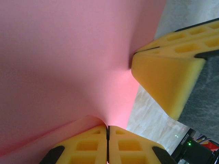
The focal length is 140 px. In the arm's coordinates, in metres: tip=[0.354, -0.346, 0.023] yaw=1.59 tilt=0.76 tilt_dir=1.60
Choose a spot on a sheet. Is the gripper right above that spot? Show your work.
Sheet: pixel (68, 61)
Going straight down, the gripper lands at: (104, 128)
Gap right in the picture ≈ -0.021 m
Gap up in the picture ≈ 0.053 m
Picture right, in the arm's axes = (cos(yaw), sin(yaw)) = (cos(1.59), sin(1.59)) = (-0.019, 1.000)
Picture up, in the arm's axes = (-sin(yaw), cos(yaw)) = (-1.000, -0.019)
Move = gap right × picture right + gap up × picture up = -0.021 × (-0.019, 1.000) + 0.053 × (-1.000, -0.019) = (-0.053, -0.022) m
Target = tip + move = (0.354, -0.346) + (-0.053, -0.022) = (0.301, -0.368) m
Distance to move = √((-0.053)² + (-0.022)²) = 0.057 m
Lined up (within 0.02 m)? 0.057 ≥ 0.02, so no
